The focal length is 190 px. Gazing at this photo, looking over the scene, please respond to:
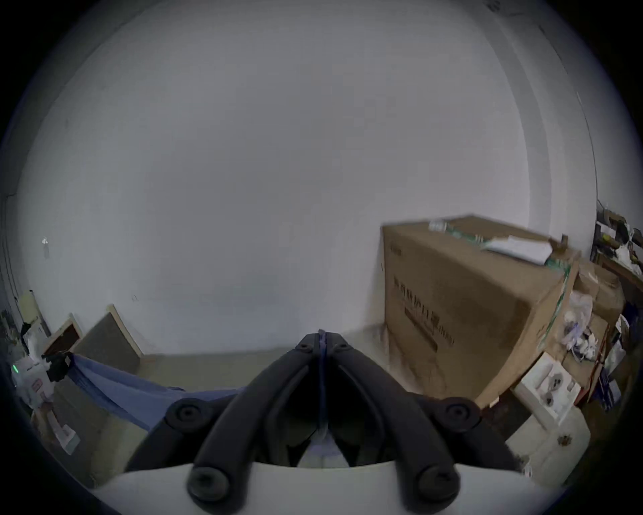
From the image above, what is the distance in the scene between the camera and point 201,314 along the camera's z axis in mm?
722

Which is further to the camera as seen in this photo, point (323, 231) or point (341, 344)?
point (323, 231)

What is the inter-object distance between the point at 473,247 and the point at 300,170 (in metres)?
0.570

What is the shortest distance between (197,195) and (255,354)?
0.722 m

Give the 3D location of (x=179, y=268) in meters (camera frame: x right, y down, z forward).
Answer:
(-0.584, 0.042, 0.640)

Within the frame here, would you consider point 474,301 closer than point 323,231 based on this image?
Yes

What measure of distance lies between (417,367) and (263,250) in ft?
2.289

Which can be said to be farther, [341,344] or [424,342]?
[424,342]

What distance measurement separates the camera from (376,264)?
769 millimetres

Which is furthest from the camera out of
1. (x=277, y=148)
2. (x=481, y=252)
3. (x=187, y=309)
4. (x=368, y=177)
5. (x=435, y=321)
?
(x=187, y=309)

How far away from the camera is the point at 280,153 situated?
1.872 feet

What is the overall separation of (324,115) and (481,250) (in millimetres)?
635

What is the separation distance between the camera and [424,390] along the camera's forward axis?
488 millimetres

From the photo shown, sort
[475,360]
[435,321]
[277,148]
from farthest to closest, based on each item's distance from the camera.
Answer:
[277,148], [435,321], [475,360]

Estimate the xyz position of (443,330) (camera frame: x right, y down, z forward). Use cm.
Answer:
(31.5, 18.7, 40.5)

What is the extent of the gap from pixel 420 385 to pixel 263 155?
959mm

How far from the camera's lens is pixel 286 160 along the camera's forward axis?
583 millimetres

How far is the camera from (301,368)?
0.075m

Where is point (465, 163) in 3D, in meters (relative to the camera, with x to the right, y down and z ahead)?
(0.683, -0.447, 0.659)

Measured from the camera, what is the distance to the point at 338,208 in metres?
0.665

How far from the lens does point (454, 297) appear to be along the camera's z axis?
356 mm

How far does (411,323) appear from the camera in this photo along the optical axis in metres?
0.584

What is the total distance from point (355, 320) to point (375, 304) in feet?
0.388
